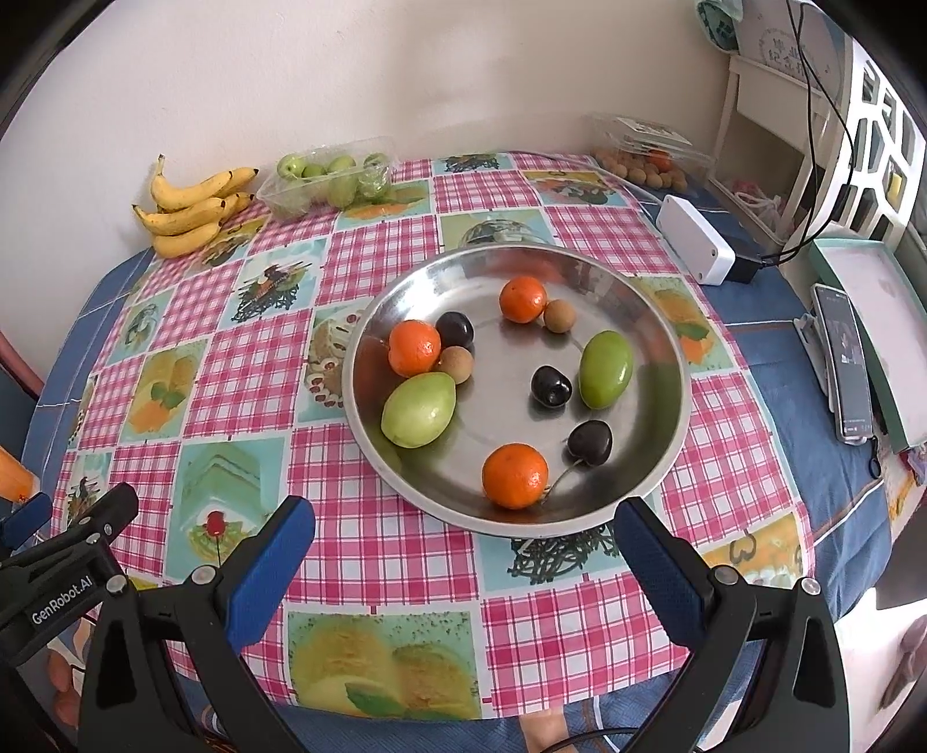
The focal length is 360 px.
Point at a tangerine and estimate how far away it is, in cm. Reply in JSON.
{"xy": [515, 474], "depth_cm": 18.3}
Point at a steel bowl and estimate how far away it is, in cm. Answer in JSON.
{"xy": [654, 324], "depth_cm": 23.3}
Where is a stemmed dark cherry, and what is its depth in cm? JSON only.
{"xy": [590, 441], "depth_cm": 20.2}
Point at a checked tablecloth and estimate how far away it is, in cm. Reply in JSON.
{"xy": [405, 549], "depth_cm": 19.4}
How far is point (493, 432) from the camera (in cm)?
23.1
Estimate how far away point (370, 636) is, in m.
0.165
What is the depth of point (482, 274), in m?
0.289
